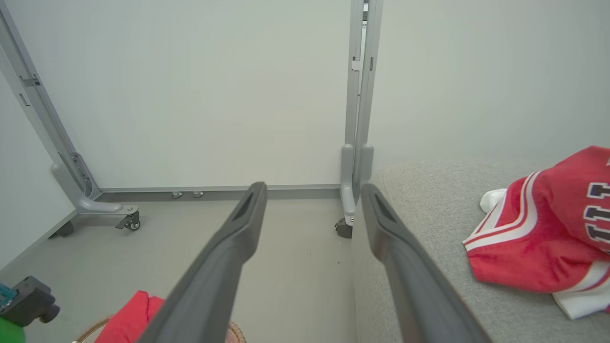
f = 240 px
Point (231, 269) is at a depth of 7.5 centimetres.
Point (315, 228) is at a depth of 77.0 centimetres.
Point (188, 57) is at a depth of 65.6 centimetres.
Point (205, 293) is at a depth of 6.3 centimetres.
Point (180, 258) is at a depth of 68.9 centimetres.
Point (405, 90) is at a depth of 68.8 centimetres.
